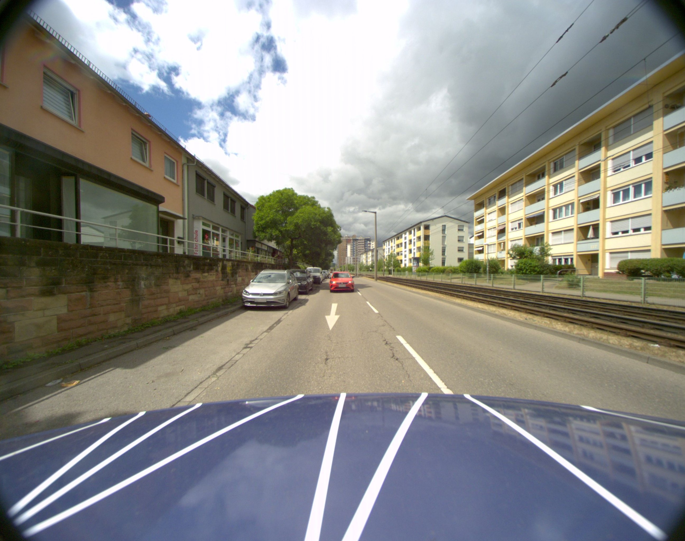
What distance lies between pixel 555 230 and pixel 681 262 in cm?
1314

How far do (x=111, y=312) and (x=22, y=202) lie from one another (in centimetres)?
517

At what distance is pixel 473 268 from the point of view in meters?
30.3

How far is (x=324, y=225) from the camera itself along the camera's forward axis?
64.8 feet

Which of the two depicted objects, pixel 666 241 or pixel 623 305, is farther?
pixel 666 241

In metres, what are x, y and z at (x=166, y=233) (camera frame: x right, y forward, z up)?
(-9.12, 12.37, 2.02)

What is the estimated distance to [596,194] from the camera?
70.4 feet

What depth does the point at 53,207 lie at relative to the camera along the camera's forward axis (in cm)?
704

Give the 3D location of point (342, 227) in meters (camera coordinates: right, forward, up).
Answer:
(-0.37, 54.60, 10.37)

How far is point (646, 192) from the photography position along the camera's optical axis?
18.2m

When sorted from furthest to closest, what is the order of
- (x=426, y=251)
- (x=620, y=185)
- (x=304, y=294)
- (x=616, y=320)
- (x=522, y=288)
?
(x=426, y=251) > (x=620, y=185) > (x=522, y=288) > (x=304, y=294) > (x=616, y=320)

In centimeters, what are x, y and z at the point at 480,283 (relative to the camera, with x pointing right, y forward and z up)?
(1410, 2480, -106)

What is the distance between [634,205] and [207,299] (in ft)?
97.6

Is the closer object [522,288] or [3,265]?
[3,265]

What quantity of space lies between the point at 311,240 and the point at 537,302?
47.7 ft

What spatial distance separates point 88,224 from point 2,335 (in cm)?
592

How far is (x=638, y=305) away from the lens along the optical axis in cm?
1025

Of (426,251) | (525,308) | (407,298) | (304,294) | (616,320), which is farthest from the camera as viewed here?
(426,251)

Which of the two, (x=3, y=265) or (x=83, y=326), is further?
(x=83, y=326)

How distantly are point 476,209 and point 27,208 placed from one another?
5112cm

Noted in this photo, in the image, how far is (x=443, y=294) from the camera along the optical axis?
16035 mm

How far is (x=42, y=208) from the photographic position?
22.7 ft

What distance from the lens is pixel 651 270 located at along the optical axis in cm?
1542
